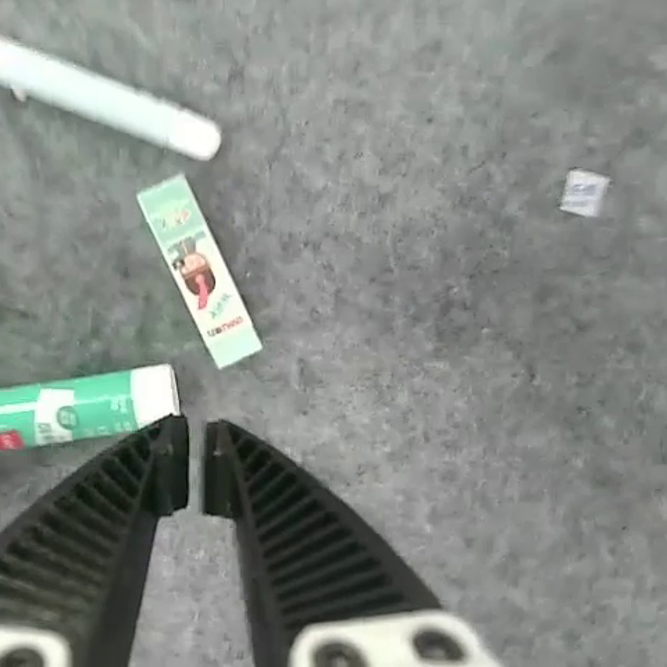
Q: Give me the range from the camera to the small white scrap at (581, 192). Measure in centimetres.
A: 21.4
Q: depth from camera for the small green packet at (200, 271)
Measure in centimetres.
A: 19.7
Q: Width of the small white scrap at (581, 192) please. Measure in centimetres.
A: 1.5
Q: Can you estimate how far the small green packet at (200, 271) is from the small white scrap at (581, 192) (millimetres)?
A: 133
